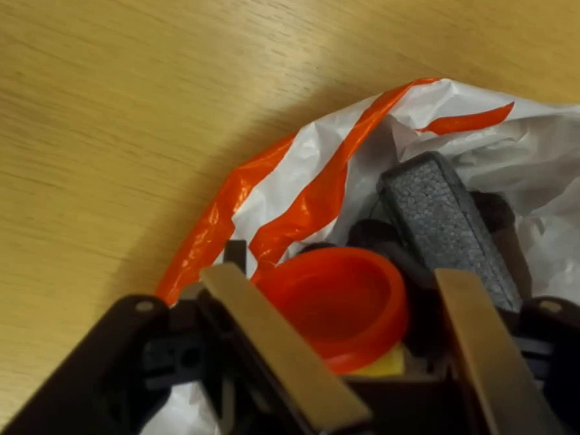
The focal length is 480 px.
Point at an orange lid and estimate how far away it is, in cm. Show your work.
Position in the image: (335, 289)
Edges: (305, 254), (390, 348)
Apparent size = sqrt((390 - 305)^2 + (348 - 254)^2) = 127 px
Real size ≈ 3.6 cm
Distance = focal length * real size / apparent size = 480 * 3.6 / 127 = 13.6 cm
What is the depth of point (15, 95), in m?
0.232
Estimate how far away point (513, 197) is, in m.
0.247
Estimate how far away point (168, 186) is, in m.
0.258
